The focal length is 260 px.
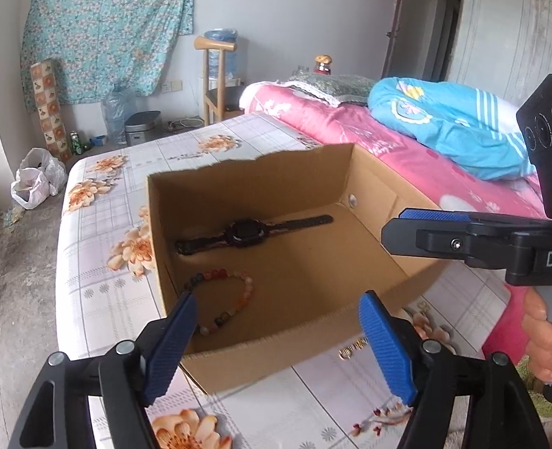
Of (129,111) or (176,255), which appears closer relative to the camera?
(176,255)

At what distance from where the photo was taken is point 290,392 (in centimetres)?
21.5

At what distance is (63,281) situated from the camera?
273 mm

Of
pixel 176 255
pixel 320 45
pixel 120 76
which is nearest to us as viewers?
pixel 176 255

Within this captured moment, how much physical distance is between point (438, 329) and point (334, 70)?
9.076 ft

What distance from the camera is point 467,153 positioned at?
0.577m

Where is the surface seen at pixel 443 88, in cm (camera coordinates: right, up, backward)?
(57.9, 47.7, -68.1)

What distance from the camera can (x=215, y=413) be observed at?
19.3 cm

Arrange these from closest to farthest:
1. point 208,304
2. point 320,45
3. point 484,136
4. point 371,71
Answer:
1. point 208,304
2. point 484,136
3. point 320,45
4. point 371,71

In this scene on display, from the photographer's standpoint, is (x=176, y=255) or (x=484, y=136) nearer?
(x=176, y=255)

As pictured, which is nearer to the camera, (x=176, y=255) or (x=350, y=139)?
(x=176, y=255)

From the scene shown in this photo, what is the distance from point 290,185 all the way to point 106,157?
48.8 cm

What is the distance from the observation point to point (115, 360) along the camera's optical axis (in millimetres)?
63

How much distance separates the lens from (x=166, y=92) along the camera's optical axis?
1.747 meters

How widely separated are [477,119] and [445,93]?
145mm

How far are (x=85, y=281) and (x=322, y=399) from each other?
32.3 cm

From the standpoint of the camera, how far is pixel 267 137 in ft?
2.059

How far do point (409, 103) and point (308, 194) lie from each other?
21.43 inches

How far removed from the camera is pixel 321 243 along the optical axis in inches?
14.50

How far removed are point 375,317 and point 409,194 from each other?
0.843ft

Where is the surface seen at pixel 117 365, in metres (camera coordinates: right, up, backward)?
(-0.049, -0.043, -0.061)

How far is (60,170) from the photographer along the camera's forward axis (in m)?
1.168

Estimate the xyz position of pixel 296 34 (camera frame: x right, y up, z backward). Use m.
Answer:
(0.175, 1.724, -1.915)
